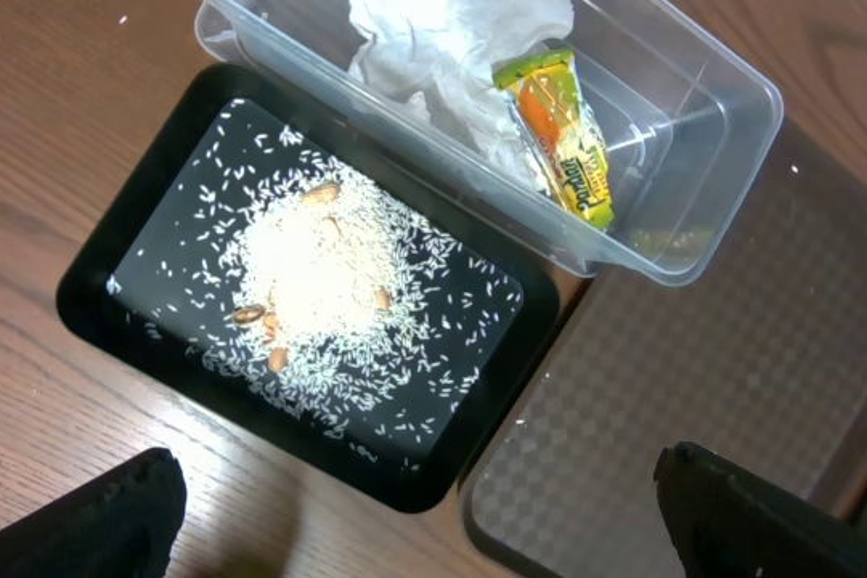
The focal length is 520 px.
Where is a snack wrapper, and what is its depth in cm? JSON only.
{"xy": [549, 109], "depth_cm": 33.9}
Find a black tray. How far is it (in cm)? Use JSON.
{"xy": [103, 318], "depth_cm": 33.2}
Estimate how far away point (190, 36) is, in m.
0.335
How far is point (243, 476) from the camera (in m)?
0.362
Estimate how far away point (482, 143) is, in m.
0.339
